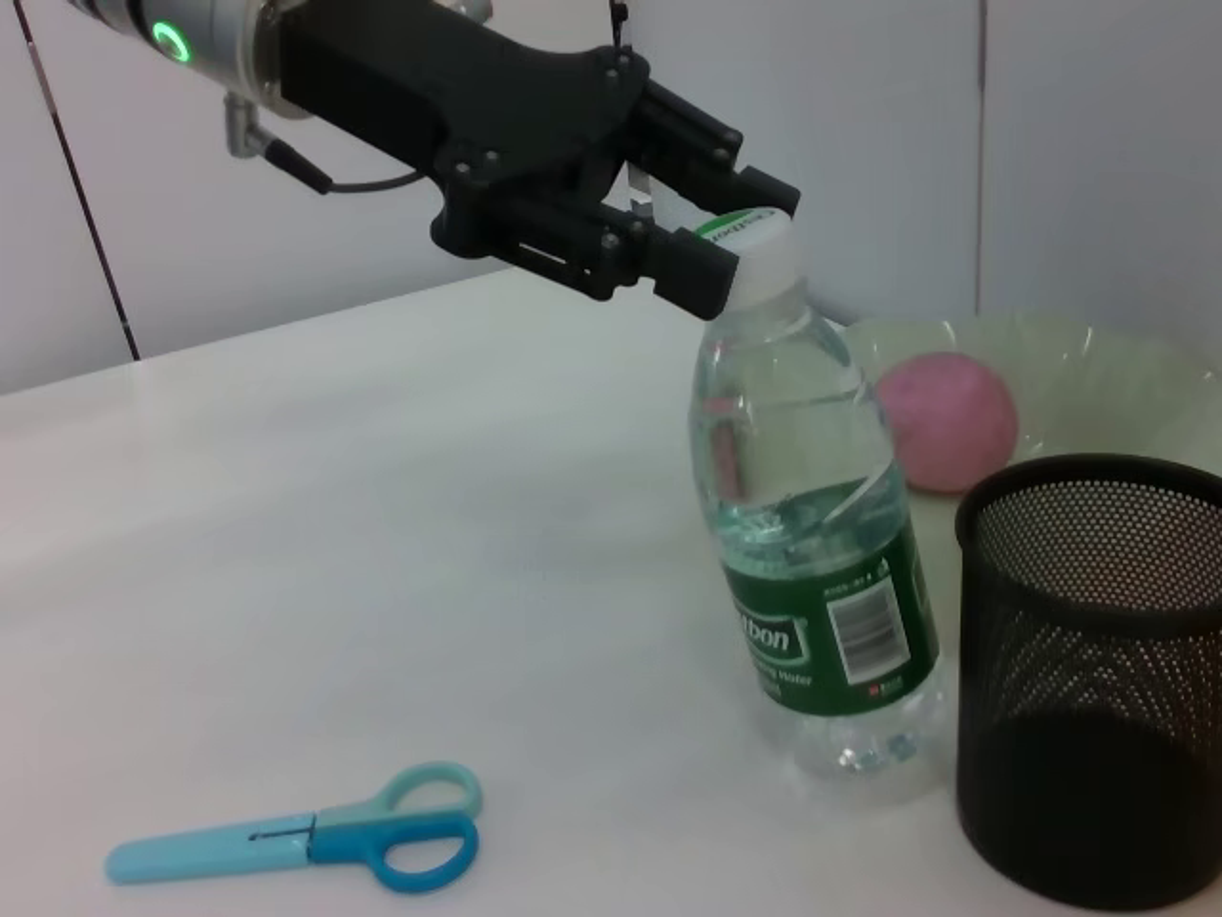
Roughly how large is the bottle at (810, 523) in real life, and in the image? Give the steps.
Physical size: about 19.3 cm
Edge pixels: (722, 219), (883, 771)
Size in the image = sqrt((883 - 722)^2 + (771 - 219)^2) = 575 px
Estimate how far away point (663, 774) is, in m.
0.401
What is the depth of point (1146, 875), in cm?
32.7
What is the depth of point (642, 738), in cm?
41.9
